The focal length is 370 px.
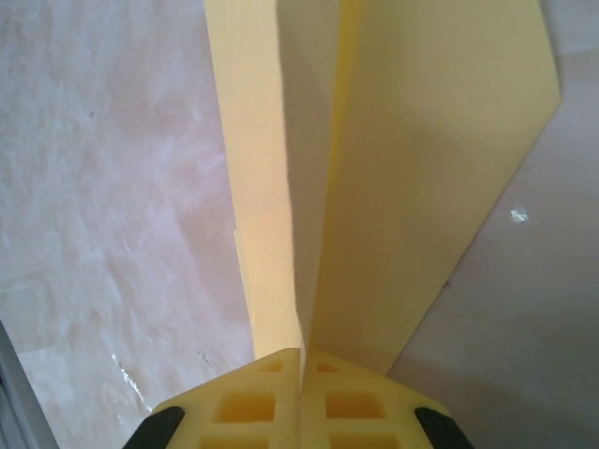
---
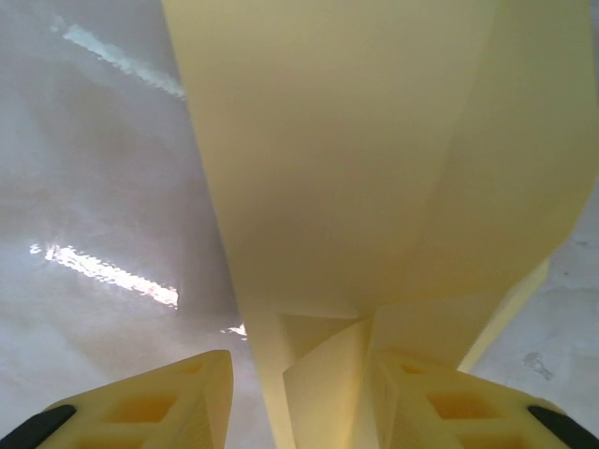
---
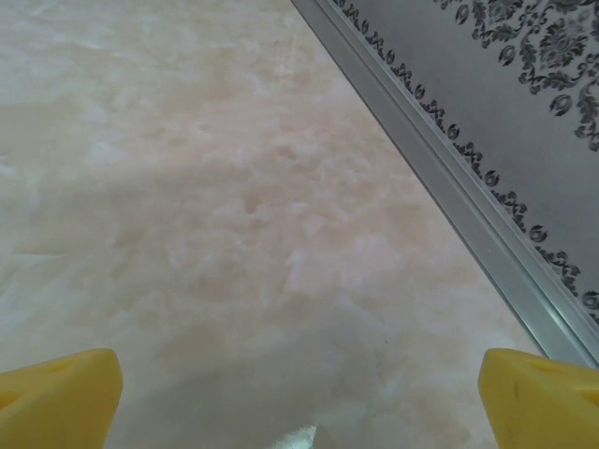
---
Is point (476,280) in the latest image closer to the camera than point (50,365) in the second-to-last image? nope
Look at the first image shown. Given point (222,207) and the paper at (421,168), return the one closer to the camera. the paper at (421,168)
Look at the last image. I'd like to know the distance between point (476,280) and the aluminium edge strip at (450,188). 7.5cm
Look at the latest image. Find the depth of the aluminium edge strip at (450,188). 26.7cm
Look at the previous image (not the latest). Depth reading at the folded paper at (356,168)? 10.1cm
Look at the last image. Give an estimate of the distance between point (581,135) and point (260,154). 23.2cm
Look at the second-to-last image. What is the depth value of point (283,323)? 11.2cm
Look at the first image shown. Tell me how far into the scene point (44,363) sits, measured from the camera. 21.8cm
